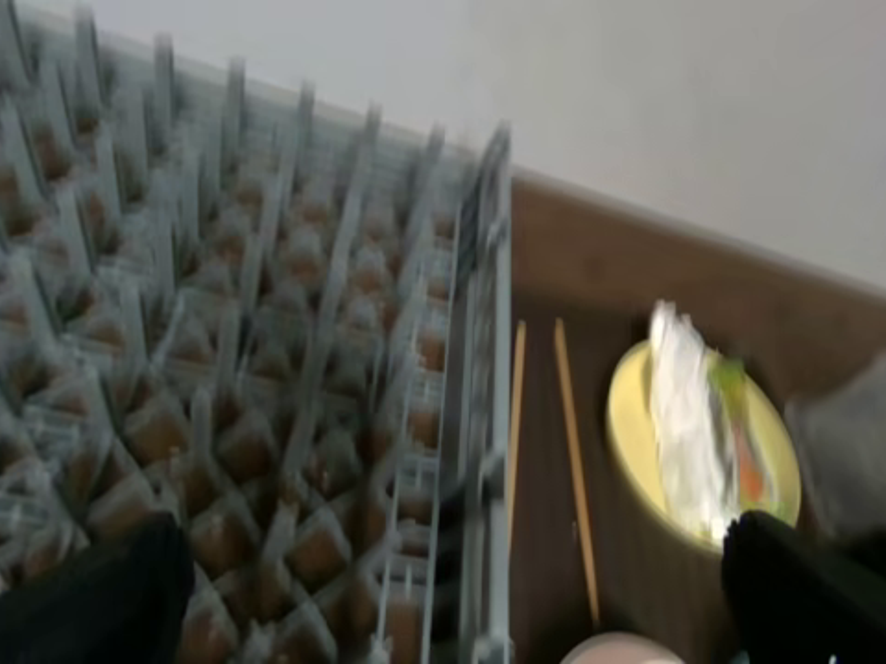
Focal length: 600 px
Tell me how far into the scene the yellow plate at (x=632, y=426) sits, measured from the camera. Use a full sentence. The yellow plate sits 495 mm from the camera.
What's the distance to the chopstick at (x=562, y=342) from the camera position? Use a full sentence. In camera coordinates, the chopstick at (x=562, y=342) has a depth of 520 mm.
Do you need to move left to be aligned with the yellow plate? True or false? false
